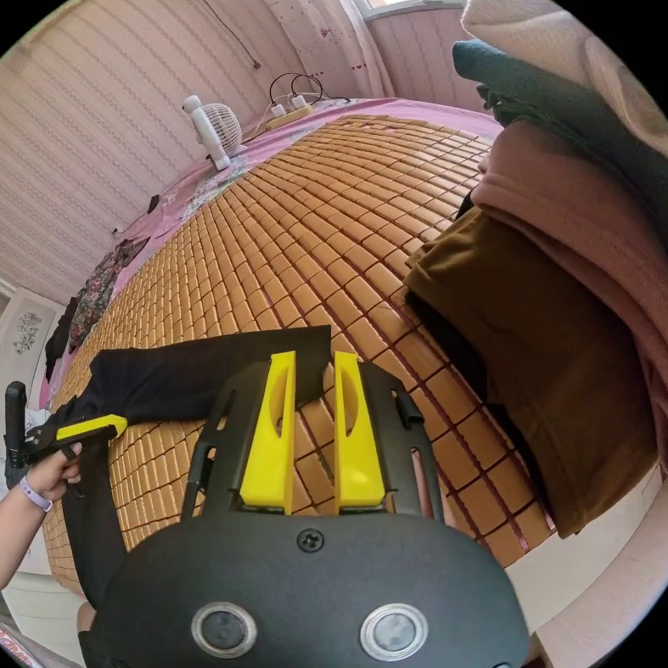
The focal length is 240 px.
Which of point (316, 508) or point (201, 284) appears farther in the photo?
point (201, 284)

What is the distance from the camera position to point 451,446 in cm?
14.6

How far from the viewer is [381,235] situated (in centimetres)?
25.7

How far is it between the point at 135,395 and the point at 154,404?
72mm

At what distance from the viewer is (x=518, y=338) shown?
121 millimetres

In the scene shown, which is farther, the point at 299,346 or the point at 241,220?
the point at 241,220

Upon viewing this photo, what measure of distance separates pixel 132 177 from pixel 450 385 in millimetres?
1935

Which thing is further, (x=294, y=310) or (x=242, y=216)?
(x=242, y=216)

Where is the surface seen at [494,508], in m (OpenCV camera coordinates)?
(0.113, 0.114, 0.115)

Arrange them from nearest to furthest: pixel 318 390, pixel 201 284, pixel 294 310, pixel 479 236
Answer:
pixel 479 236 → pixel 318 390 → pixel 294 310 → pixel 201 284

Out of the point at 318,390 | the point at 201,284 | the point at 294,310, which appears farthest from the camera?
the point at 201,284

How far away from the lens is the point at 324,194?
1.119ft

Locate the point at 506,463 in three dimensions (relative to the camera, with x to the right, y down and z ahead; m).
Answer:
(0.122, 0.085, 0.126)

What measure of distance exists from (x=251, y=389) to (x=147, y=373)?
1.116ft

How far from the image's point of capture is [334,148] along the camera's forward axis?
0.425 meters

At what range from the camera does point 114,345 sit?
429 mm

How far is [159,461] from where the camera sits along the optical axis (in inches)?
9.26

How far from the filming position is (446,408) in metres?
0.159

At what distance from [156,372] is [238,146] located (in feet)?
2.939

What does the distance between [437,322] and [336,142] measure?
1.642 ft

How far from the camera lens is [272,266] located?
0.302 meters

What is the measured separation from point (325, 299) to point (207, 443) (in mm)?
194

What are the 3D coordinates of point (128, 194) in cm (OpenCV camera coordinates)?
(-132.8, -97.3, 106.4)
